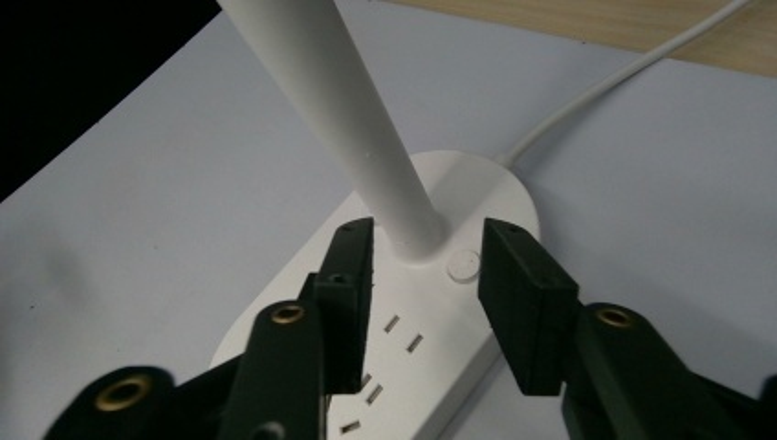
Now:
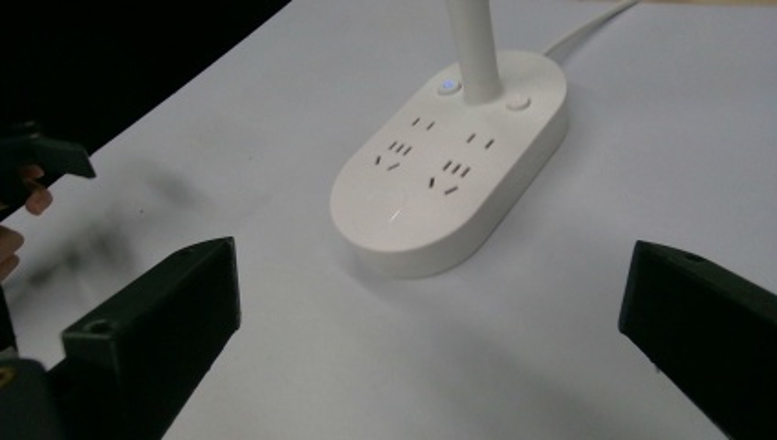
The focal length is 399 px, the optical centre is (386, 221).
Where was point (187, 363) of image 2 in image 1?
on the gripper
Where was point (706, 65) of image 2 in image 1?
[754, 200]
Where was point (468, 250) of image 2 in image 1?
out of view
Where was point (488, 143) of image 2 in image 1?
[413, 342]
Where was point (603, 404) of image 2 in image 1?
out of view
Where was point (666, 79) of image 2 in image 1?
[690, 216]
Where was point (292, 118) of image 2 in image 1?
[207, 190]
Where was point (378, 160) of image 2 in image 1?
hidden
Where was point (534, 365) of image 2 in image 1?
out of view
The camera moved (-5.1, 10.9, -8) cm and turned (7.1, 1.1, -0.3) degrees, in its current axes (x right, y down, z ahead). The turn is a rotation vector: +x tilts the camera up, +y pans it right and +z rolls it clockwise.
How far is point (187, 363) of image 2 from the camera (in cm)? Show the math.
Same point in image 1: it moves with the camera, so can't triangulate
Estimated depth ≈ 7.2 cm
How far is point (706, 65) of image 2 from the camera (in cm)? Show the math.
Same point in image 1: (754, 200)
Lens distortion: small
Without the rotation = (754, 200) rotated by (-7.1, -1.1, 0.3) degrees = (741, 251)
Shift in y = 251 - 65 = 186 px
Pixels from centre = 251 - 221 = 30 px
Depth = (focal length × move down - pixels from centre × move ahead) / shift = (399 × 10.9 - 30 × (-8)) / 186 = (4349.1 - (-240)) / 186 = 4589.1 / 186 = 24.7 cm
